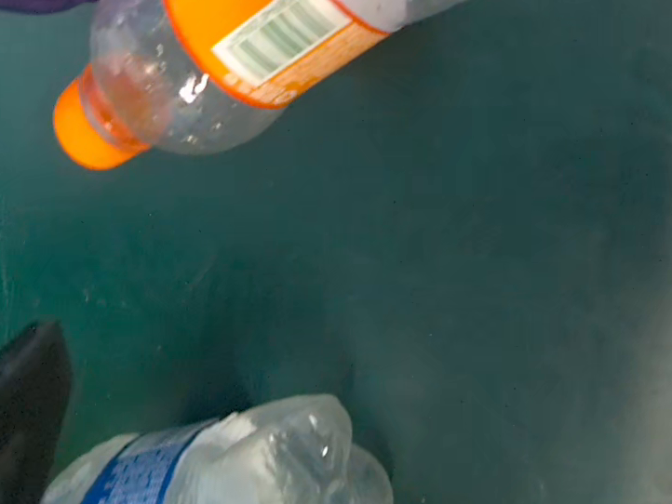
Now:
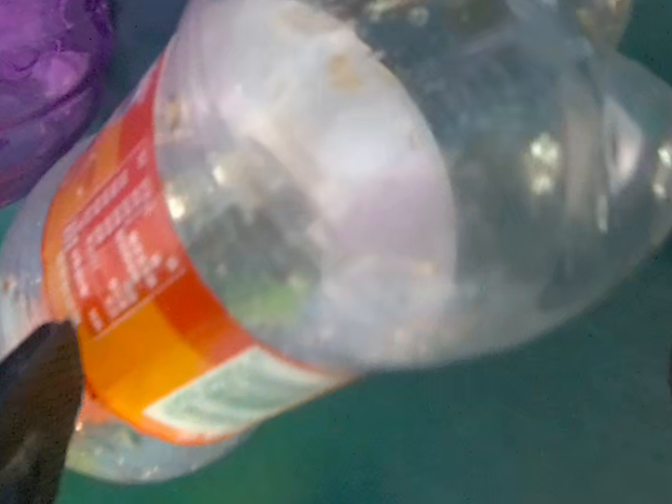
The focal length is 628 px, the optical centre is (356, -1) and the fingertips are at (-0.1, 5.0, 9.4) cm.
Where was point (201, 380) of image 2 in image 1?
[265, 10]
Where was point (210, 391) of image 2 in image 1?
[266, 22]
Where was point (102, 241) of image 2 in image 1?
out of view
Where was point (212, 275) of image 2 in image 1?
out of view
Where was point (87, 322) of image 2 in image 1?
out of view
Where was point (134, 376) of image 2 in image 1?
[215, 16]
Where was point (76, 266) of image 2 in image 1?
out of view
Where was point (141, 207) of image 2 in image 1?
out of view
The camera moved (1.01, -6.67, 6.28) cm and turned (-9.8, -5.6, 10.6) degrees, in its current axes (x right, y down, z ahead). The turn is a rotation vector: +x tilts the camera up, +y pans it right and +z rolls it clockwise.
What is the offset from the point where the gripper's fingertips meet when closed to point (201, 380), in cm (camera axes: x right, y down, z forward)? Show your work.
In image 1: (265, 10)
Lens distortion: small
With the camera's turn undone = (265, 10) rotated by (9.8, 5.6, -10.6) degrees = (320, -86)
Parallax in y = -86 - 380 = -466 px
Pixels from centre = -86 - (-1) = -85 px
Depth = (focal length * move down - pixels from centre * move ahead) / parallax = (628 * (-6.67) - (-85) * 6.28) / (-466) = (-4188.76 - (-533.8)) / (-466) = -3654.96 / (-466) = 7.8 cm
Right of the camera ≈ -2.0 cm
Down from the camera ≈ 4.5 cm
From the fingertips = (right, down, depth) - fingertips = (-2.0, 4.5, 7.8) - (-0.1, 5.0, 9.4) = (-1.9, -0.5, -1.6) cm
If I closed now, would that point be between the fingertips? maybe
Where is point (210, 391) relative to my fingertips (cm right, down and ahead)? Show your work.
In image 1: (266, 22)
Lens distortion: small
With the camera's turn undone = (266, 22) rotated by (9.8, 5.6, -10.6) degrees = (323, -75)
Parallax in y = -75 - 391 = -466 px
Pixels from centre = -75 - (-1) = -74 px
Depth = (focal length * move down - pixels from centre * move ahead) / parallax = (628 * (-6.67) - (-74) * 6.28) / (-466) = (-4188.76 - (-464.72)) / (-466) = -3724.04 / (-466) = 8.0 cm
Right of the camera ≈ -1.9 cm
Down from the camera ≈ 4.7 cm
From the fingertips = (right, down, depth) - fingertips = (-1.9, 4.7, 8.0) - (-0.1, 5.0, 9.4) = (-1.8, -0.3, -1.4) cm
If I closed now, would that point be between the fingertips? yes
